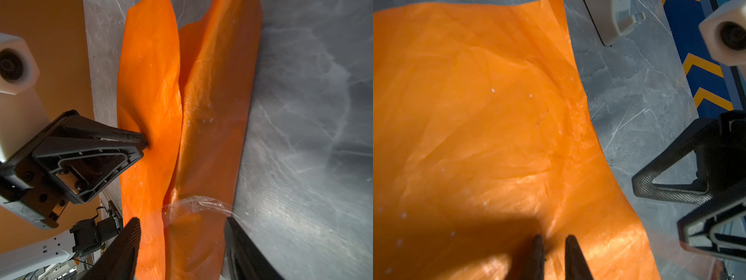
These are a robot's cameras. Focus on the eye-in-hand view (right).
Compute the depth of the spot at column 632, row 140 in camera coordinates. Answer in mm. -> 293 mm
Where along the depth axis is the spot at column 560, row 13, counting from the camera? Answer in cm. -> 11.8 cm
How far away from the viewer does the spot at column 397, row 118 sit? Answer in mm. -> 64 mm
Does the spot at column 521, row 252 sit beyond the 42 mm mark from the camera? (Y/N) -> Y
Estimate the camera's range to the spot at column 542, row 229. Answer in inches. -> 3.8 in
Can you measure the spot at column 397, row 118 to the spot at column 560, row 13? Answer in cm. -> 9.6 cm
